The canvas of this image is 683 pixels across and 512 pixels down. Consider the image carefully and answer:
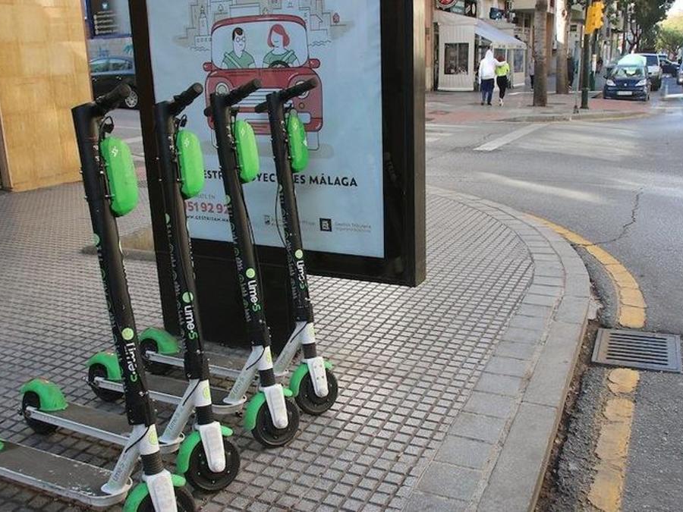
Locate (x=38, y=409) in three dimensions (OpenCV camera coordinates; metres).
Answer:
(-1.39, 0.71, 3.31)

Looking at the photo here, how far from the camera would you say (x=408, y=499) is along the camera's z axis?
2.84m

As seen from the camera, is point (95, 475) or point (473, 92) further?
point (473, 92)

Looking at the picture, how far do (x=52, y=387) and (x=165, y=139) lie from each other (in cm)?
139

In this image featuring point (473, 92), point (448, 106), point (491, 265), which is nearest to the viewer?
point (491, 265)

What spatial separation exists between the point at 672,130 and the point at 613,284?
12.7 meters

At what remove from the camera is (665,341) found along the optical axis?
474 centimetres

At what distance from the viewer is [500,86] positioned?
2487cm

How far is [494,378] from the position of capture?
3.91 meters

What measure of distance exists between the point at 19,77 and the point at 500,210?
6406 millimetres

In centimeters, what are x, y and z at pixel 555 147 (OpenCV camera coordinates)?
(429, -218, 1418)

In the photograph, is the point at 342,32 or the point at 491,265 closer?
the point at 342,32

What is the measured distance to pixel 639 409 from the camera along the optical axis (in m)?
3.84

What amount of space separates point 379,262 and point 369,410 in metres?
0.76

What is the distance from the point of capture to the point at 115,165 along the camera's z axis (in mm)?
2403

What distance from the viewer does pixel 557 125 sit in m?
18.8

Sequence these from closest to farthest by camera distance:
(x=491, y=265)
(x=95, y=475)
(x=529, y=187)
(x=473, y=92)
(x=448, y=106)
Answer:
1. (x=95, y=475)
2. (x=491, y=265)
3. (x=529, y=187)
4. (x=448, y=106)
5. (x=473, y=92)

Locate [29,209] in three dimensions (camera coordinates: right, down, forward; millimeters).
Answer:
(-3675, -547, 8496)

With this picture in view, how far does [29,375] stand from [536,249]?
14.4 feet

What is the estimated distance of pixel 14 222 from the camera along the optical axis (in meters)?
7.87

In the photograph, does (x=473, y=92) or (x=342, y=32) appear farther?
(x=473, y=92)

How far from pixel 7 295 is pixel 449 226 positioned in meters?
4.28

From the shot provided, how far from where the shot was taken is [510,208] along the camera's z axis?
8.51 metres
